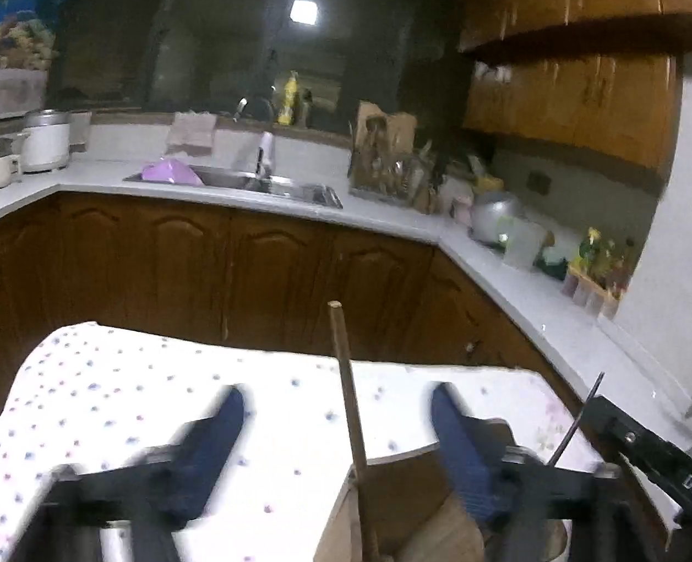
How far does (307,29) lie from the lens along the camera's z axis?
1405mm

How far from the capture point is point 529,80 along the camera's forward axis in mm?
1057

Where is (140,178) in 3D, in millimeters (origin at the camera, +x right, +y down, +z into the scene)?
(-756, -392, 1054)

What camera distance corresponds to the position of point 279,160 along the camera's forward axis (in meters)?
1.501

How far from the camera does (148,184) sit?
3.282ft

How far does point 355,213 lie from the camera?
1180mm

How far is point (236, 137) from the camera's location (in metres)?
1.437

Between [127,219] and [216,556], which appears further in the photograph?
[127,219]

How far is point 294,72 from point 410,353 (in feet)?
4.767

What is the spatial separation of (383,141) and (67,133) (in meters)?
1.435

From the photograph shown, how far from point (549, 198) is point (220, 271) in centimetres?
140.8

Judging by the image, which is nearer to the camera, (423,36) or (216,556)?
(216,556)

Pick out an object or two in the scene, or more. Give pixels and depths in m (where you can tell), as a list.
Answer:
- wooden utensil holder (396,534): 0.194 m
- steel sink (241,181)
- white tablecloth (121,381): 0.326 m
- pale L-shaped counter (391,217)
- brown wooden-handled utensil (349,407)

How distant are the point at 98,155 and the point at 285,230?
3.915ft

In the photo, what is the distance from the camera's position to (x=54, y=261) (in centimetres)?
95.2

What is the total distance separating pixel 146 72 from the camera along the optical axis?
1.338 metres

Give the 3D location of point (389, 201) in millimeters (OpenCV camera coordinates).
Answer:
(197, -360, 1509)

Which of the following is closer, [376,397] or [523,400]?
[376,397]
